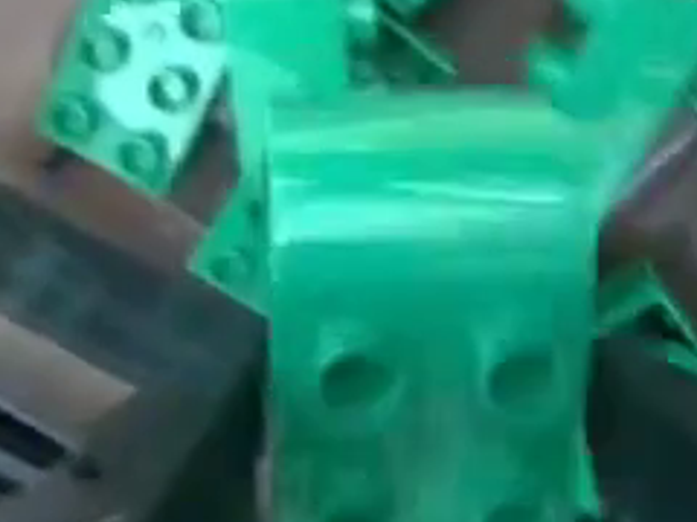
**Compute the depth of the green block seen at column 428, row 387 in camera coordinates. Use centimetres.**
Estimated at 9.5cm.

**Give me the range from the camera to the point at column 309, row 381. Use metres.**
It's about 0.095m away.

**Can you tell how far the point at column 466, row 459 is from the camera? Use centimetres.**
It's 9.8cm away.

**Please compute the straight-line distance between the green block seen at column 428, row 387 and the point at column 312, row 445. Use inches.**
Around 0.5in.

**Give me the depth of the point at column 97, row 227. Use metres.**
Roughly 0.233m from the viewpoint.

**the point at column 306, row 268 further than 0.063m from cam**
Yes

